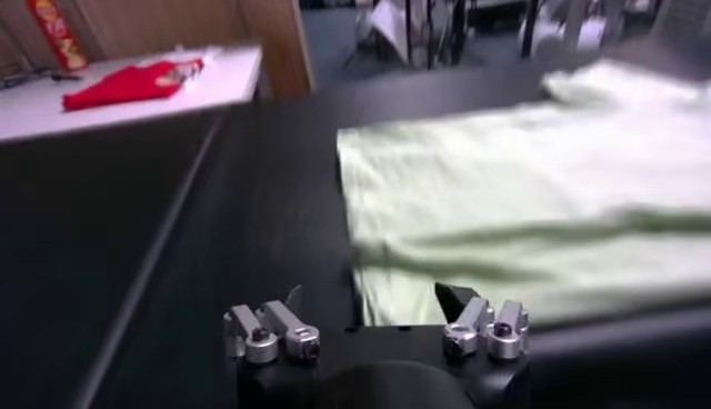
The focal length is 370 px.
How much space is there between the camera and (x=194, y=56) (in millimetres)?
1020

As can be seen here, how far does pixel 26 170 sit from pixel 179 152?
0.258 m

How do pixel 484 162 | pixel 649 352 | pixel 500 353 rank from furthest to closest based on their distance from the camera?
pixel 484 162, pixel 649 352, pixel 500 353

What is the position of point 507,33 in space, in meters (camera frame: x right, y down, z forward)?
(1.458, -1.654, 3.496)

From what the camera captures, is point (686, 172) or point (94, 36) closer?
point (686, 172)

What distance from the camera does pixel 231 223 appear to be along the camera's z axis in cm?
40.4

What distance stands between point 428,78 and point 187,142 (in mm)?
437

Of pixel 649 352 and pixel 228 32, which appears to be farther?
pixel 228 32

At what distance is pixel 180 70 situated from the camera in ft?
2.820

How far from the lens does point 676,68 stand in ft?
1.910

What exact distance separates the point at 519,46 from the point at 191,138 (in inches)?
131.31

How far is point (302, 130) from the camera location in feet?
1.870

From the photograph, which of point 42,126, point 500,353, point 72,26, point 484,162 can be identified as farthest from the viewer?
point 72,26

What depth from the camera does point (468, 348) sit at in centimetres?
15.6

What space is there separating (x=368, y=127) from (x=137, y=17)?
3.767 ft

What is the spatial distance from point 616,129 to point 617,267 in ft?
0.829

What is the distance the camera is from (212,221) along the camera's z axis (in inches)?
16.23

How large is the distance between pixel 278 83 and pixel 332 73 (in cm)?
207.5

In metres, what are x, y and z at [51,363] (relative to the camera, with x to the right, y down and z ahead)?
(-0.242, 0.126, 0.288)

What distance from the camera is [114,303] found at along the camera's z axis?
329 mm

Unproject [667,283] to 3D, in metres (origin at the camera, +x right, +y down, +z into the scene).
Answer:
(0.231, 0.058, 0.268)

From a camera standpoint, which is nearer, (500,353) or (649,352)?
(500,353)

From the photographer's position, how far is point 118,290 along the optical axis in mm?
343
